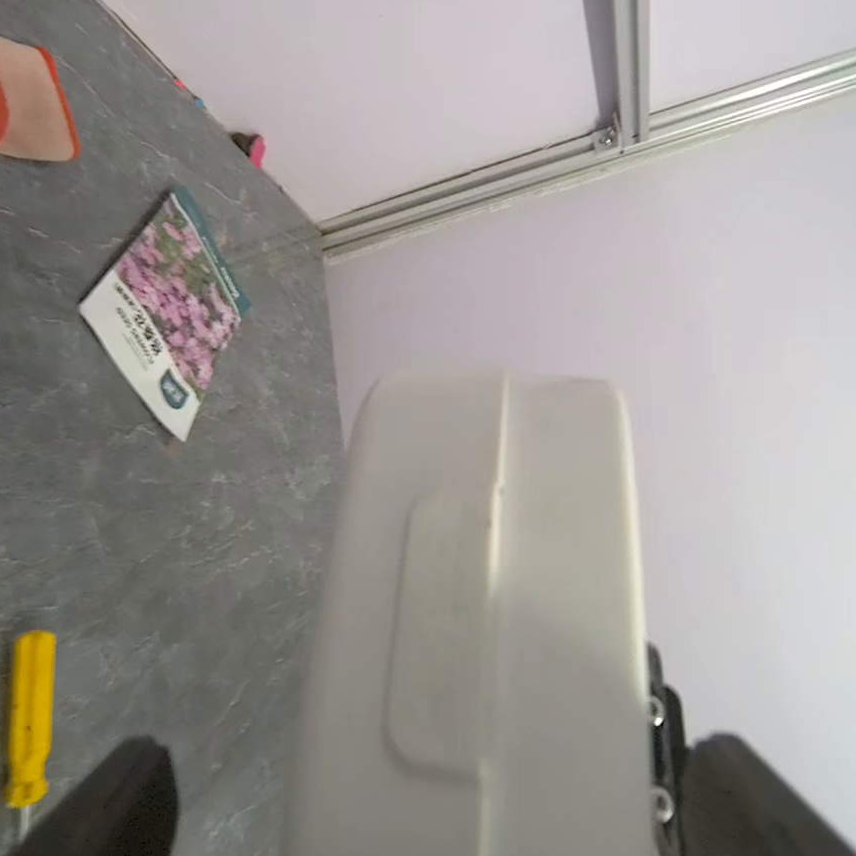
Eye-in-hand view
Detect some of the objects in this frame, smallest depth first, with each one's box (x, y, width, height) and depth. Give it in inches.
yellow screwdriver: [5, 632, 51, 208]; 11.9 in
flower seed packet: [79, 186, 171, 255]; 18.8 in

